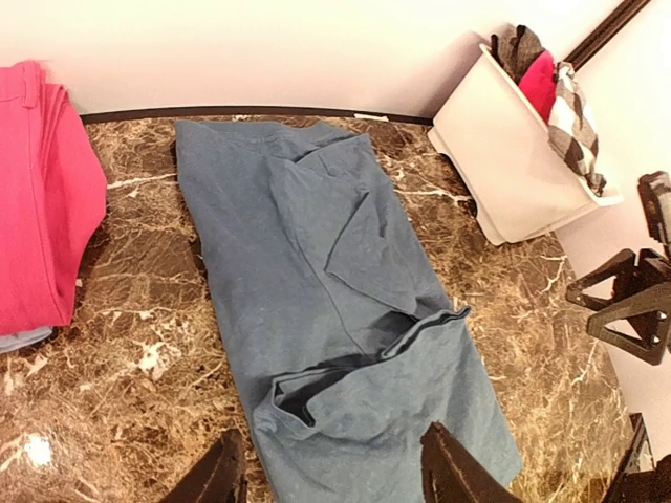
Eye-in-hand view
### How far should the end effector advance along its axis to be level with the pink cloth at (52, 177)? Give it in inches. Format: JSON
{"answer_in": 6.5}

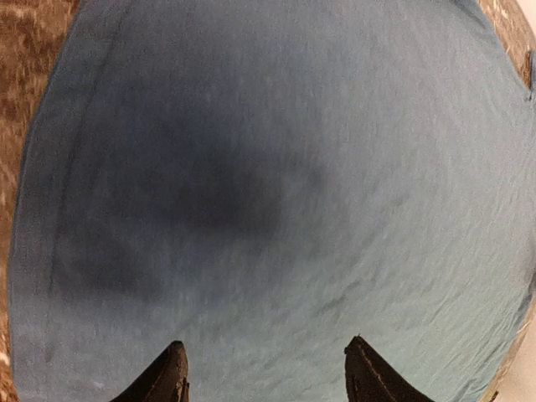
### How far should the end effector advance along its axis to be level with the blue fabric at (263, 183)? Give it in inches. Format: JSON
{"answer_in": 2.2}

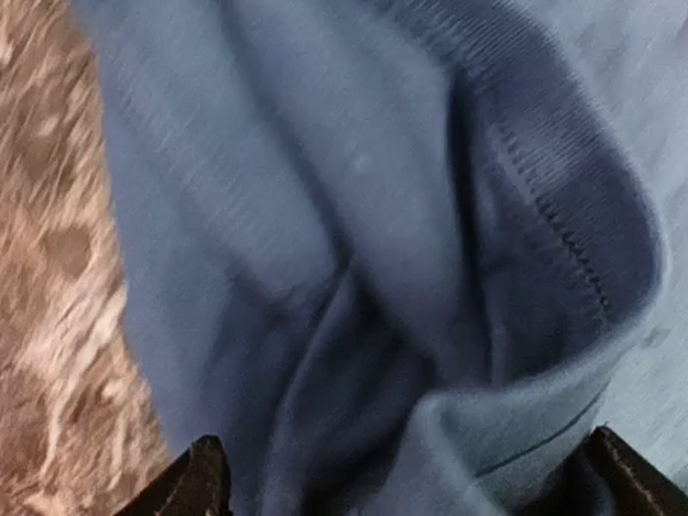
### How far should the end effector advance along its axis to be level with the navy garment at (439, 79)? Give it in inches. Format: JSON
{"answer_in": 1.7}

